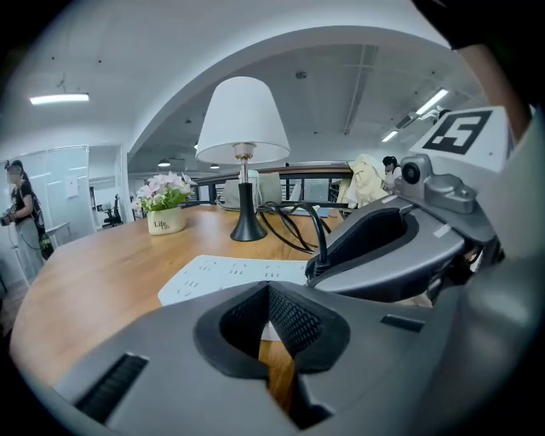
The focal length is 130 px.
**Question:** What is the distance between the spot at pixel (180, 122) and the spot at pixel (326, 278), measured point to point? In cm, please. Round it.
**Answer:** about 491 centimetres

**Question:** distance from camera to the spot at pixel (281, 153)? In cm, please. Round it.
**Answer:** about 30 centimetres

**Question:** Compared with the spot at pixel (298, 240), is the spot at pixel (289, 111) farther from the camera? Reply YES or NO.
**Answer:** YES

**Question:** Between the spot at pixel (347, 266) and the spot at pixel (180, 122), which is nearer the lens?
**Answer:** the spot at pixel (347, 266)

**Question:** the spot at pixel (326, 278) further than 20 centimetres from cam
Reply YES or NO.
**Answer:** NO

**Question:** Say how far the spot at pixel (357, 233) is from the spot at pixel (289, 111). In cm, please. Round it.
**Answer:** about 432 centimetres

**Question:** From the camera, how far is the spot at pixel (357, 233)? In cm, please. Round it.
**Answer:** about 9 centimetres

